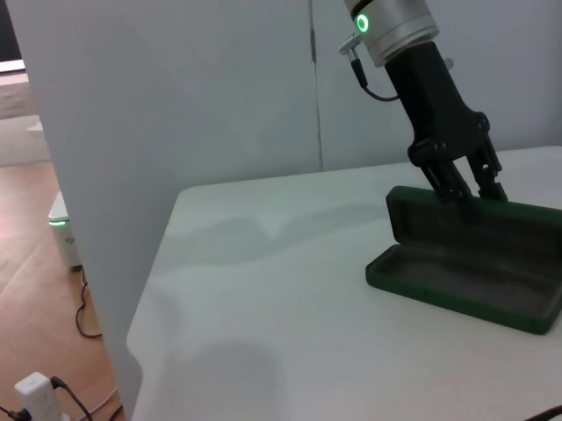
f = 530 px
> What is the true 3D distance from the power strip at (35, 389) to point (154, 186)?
Approx. 0.814 m.
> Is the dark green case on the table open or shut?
The case is open.
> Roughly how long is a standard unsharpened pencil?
It is about 19 centimetres long.
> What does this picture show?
It shows a robot arm with a black gripper at a dark green case on a white table.
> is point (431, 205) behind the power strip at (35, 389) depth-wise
No.
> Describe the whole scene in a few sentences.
A robot arm with a black gripper reaches down to a dark green case on a white table. Pale grey panels stand around the table. To the left, a reddish-brown floor is visible with some cables and white devices on it.
